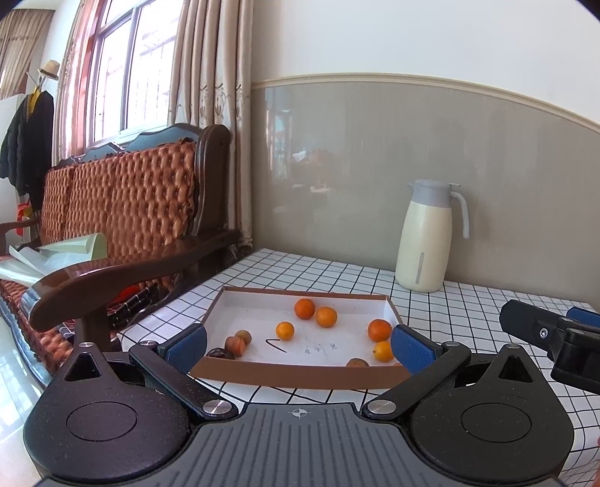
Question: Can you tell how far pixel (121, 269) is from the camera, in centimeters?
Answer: roughly 47.6 centimeters

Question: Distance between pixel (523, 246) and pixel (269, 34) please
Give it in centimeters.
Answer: roughly 105.2 centimeters

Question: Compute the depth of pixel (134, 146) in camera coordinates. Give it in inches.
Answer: roughly 35.6 inches

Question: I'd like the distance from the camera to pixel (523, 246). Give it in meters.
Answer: roughly 0.620 meters

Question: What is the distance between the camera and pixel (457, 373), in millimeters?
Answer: roughly 76 millimeters

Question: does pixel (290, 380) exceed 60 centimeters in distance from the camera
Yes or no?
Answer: no

